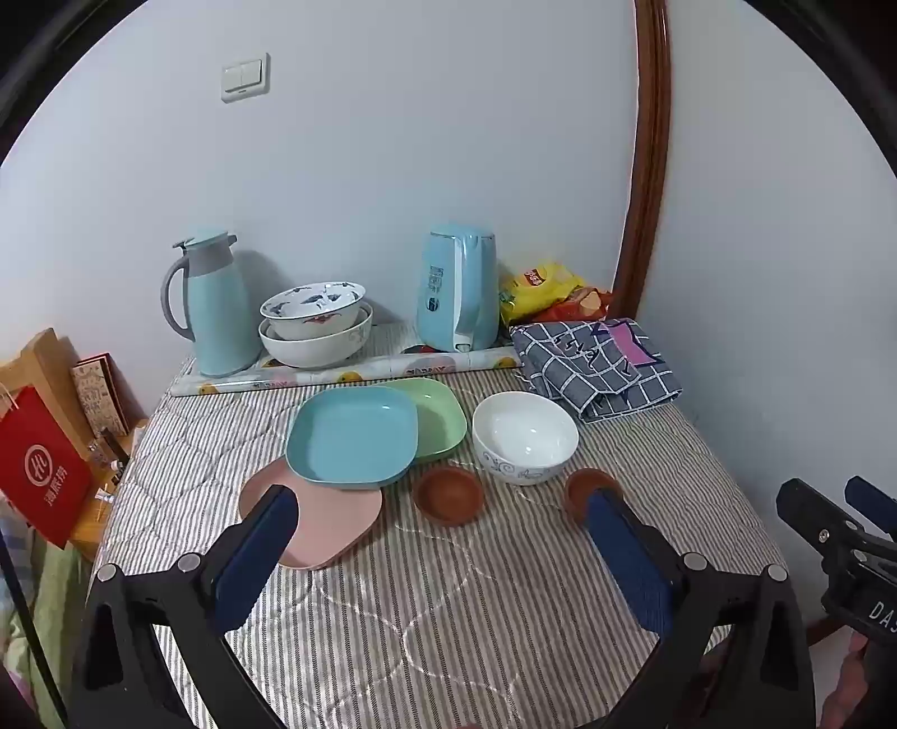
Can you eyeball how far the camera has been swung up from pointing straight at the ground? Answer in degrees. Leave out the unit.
56
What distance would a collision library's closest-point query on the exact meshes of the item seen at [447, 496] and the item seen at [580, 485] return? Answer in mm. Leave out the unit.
86
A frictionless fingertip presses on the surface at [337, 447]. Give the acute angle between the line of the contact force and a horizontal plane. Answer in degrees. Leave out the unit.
83
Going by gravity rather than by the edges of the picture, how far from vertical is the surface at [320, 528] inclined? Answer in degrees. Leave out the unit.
84
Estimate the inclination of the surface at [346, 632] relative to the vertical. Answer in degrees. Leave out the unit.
90
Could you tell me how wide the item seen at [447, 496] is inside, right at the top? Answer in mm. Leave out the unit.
61
